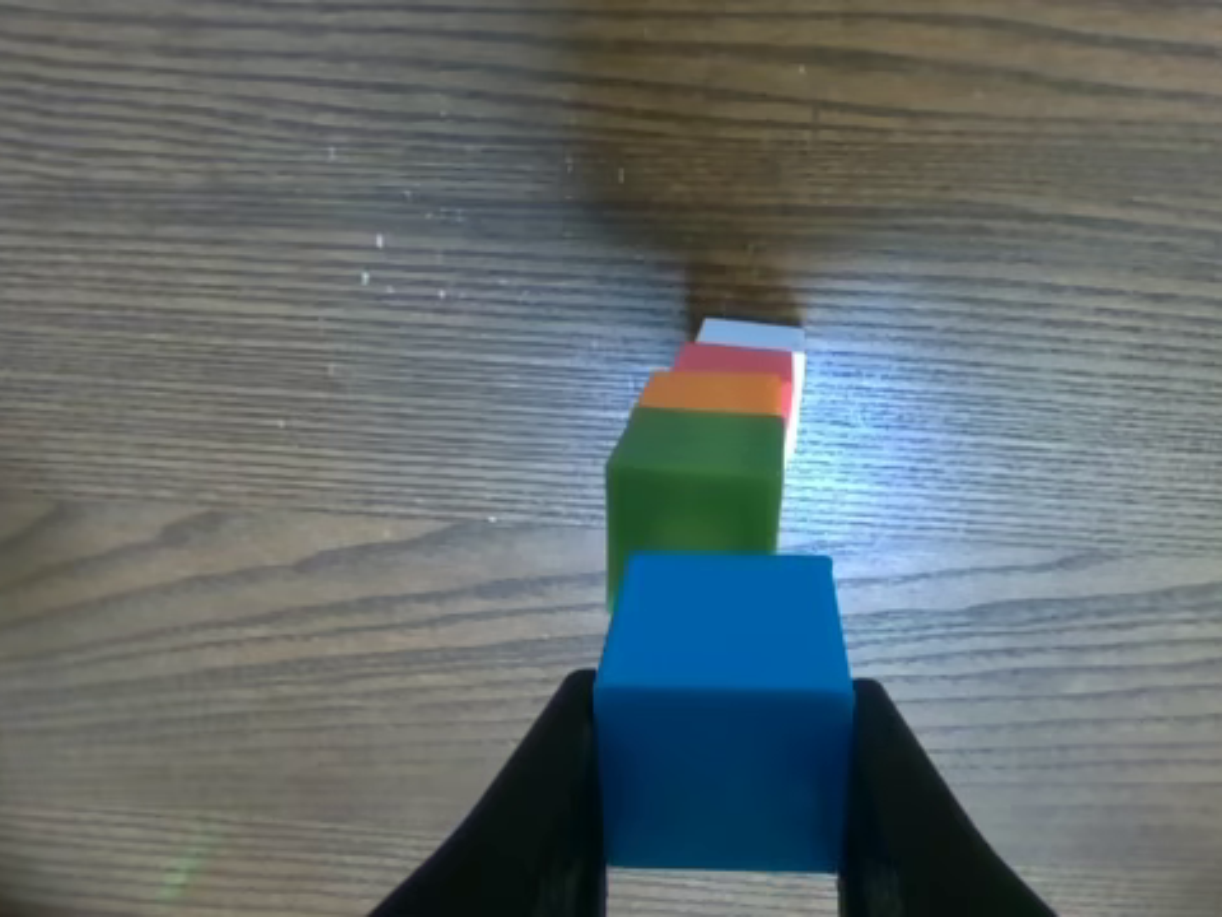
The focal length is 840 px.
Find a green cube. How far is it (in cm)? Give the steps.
Position in the image: (696, 485)
Edges: (607, 505), (780, 505)
Apparent size = 780 − 607 = 173 px
Real size ≈ 2.6 cm
Distance = focal length × real size ÷ apparent size = 840 × 2.6 ÷ 173 = 12.6 cm
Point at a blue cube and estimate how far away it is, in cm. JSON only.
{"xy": [721, 668], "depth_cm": 8.5}
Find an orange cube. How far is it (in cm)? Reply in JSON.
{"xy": [721, 393], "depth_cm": 15.6}
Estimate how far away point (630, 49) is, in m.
0.195
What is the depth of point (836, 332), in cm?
21.6
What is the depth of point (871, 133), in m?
0.198
